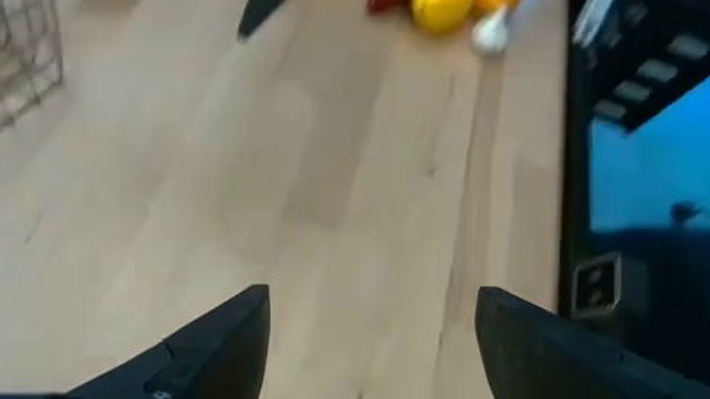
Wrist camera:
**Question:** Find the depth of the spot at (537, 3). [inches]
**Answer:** 22 inches.

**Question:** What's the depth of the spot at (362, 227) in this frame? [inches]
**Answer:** 15 inches.

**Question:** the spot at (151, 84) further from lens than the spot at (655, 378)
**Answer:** Yes.

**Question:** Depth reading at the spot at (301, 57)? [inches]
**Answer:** 17 inches.

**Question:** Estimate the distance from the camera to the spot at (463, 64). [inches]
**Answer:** 19 inches.

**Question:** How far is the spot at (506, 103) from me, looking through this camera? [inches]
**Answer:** 19 inches.

